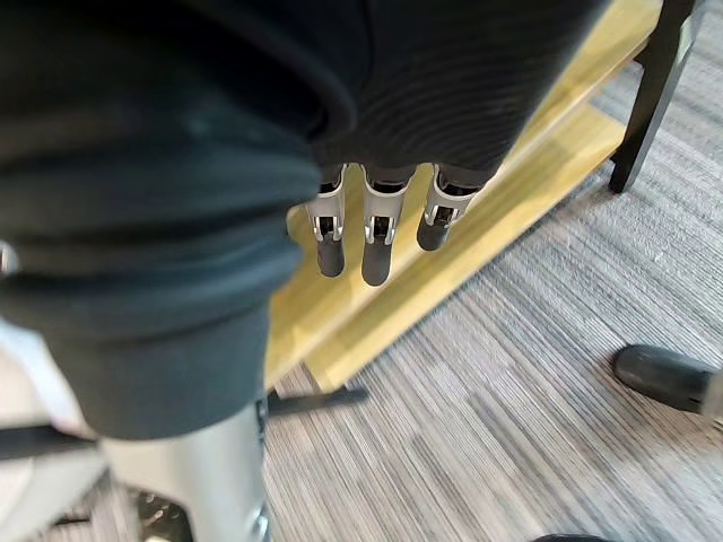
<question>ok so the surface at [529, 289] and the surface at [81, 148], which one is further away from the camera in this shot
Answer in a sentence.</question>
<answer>The surface at [529, 289] lies farther out.</answer>
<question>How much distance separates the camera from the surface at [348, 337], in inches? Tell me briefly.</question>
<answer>Estimated at 21.1 in.</answer>
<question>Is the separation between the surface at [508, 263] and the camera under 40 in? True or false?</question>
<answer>true</answer>
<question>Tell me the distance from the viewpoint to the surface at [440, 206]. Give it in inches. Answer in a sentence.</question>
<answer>It's about 5.5 in away.</answer>
